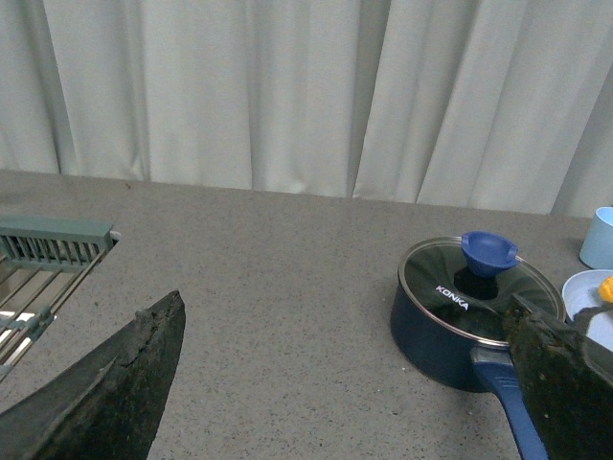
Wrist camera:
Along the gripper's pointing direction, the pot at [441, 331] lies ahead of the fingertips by 192mm.
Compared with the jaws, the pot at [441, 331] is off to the right.
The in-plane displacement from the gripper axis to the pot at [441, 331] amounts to 120mm right and 195mm down.
